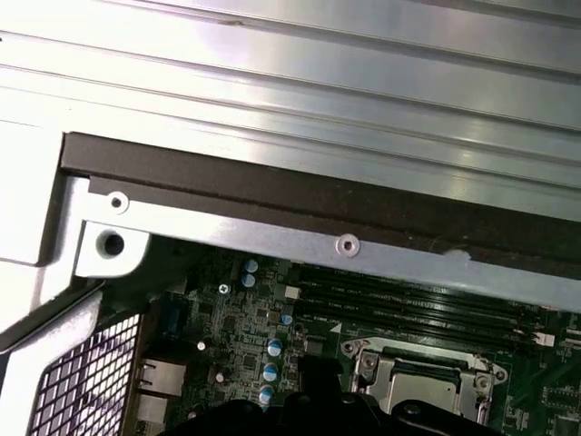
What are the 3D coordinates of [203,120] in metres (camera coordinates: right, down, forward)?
(-0.061, -0.073, 0.256)

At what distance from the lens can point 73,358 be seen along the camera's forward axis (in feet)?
0.43

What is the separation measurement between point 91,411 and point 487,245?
0.544 ft

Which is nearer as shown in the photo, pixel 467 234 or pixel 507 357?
pixel 467 234

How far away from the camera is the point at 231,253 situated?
22.5 centimetres

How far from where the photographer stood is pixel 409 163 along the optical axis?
25.1 centimetres

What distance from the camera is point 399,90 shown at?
0.823 feet

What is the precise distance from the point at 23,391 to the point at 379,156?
22.6 centimetres

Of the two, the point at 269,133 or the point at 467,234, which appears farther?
the point at 269,133

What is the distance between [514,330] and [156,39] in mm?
307

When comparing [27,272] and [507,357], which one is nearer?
[27,272]

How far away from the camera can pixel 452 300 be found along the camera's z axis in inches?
8.62

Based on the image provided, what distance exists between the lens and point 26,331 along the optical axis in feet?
0.29

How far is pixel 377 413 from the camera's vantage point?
10.4 centimetres

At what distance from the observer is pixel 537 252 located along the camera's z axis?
7.4 centimetres

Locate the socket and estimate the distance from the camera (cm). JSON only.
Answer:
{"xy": [427, 381], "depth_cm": 21.1}

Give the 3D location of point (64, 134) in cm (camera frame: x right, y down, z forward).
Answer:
(-4.8, -1.9, 7.6)
